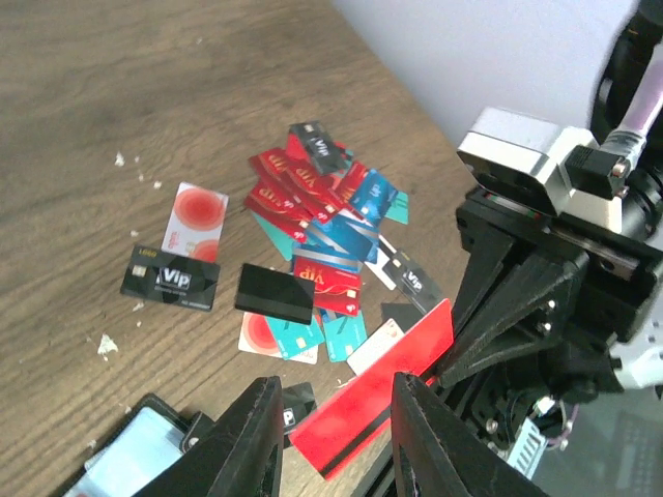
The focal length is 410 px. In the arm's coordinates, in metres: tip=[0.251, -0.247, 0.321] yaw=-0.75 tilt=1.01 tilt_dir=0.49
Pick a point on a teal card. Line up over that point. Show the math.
Teal card: pixel (344, 331)
Going straight down, the gripper lands at: (175, 450)
Offset right in the picture ~ 0.166 m
Offset up in the picture ~ 0.126 m
Picture right, in the arm's axes = (cos(yaw), sin(yaw)) = (cos(-0.75), sin(-0.75)) = (0.732, -0.682)
Picture up, in the arm's axes = (-sin(yaw), cos(yaw)) = (0.682, 0.732)
Move = offset right * picture right + offset up * picture up = 0.166 * (0.732, -0.682) + 0.126 * (0.682, 0.732) = (0.207, -0.021) m
Goal = tip + move = (0.251, -0.247) + (0.207, -0.021) = (0.458, -0.268) m
Length of the move = sqrt(0.207**2 + (-0.021)**2) = 0.208 m
Already lined up (within 0.02 m)? 0.208 >= 0.02, so no
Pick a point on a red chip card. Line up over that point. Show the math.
Red chip card: pixel (346, 424)
Going straight down, the gripper lands at: (175, 450)
Offset right in the picture ~ 0.038 m
Offset up in the picture ~ 0.002 m
Picture right, in the arm's axes = (cos(yaw), sin(yaw)) = (cos(-0.75), sin(-0.75)) = (0.732, -0.682)
Picture up, in the arm's axes = (-sin(yaw), cos(yaw)) = (0.682, 0.732)
Move = offset right * picture right + offset up * picture up = 0.038 * (0.732, -0.682) + 0.002 * (0.682, 0.732) = (0.029, -0.024) m
Goal = tip + move = (0.251, -0.247) + (0.029, -0.024) = (0.280, -0.271) m
Length of the move = sqrt(0.029**2 + (-0.024)**2) = 0.038 m
Already lined up (within 0.02 m)? 0.038 >= 0.02, so no
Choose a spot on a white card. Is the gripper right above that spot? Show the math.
White card: pixel (374, 344)
Going straight down, the gripper lands at: (175, 450)
Offset right in the picture ~ 0.205 m
Offset up in the picture ~ 0.116 m
Picture right, in the arm's axes = (cos(yaw), sin(yaw)) = (cos(-0.75), sin(-0.75)) = (0.732, -0.682)
Picture up, in the arm's axes = (-sin(yaw), cos(yaw)) = (0.682, 0.732)
Move = offset right * picture right + offset up * picture up = 0.205 * (0.732, -0.682) + 0.116 * (0.682, 0.732) = (0.229, -0.055) m
Goal = tip + move = (0.251, -0.247) + (0.229, -0.055) = (0.480, -0.302) m
Length of the move = sqrt(0.229**2 + (-0.055)**2) = 0.236 m
Lined up (within 0.02 m)? 0.236 >= 0.02, so no
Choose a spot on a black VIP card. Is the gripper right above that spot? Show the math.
Black VIP card: pixel (160, 276)
Going straight down, the gripper lands at: (175, 450)
Offset right in the picture ~ -0.038 m
Offset up in the picture ~ 0.153 m
Picture right, in the arm's axes = (cos(yaw), sin(yaw)) = (cos(-0.75), sin(-0.75)) = (0.732, -0.682)
Picture up, in the arm's axes = (-sin(yaw), cos(yaw)) = (0.682, 0.732)
Move = offset right * picture right + offset up * picture up = -0.038 * (0.732, -0.682) + 0.153 * (0.682, 0.732) = (0.077, 0.138) m
Goal = tip + move = (0.251, -0.247) + (0.077, 0.138) = (0.328, -0.109) m
Length of the move = sqrt(0.077**2 + 0.138**2) = 0.158 m
Lined up (within 0.02 m)? 0.158 >= 0.02, so no
